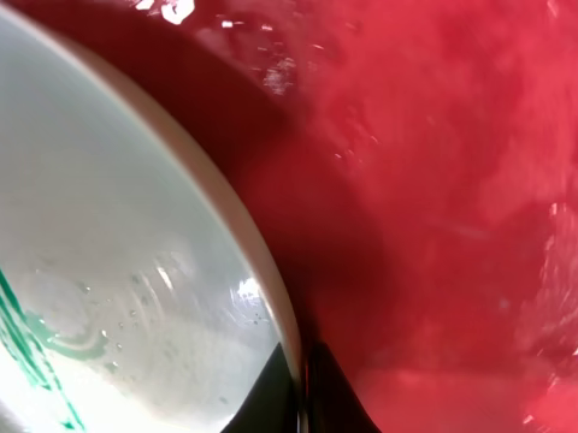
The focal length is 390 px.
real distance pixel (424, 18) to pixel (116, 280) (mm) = 100
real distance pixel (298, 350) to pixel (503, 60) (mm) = 74
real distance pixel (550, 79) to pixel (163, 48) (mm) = 71
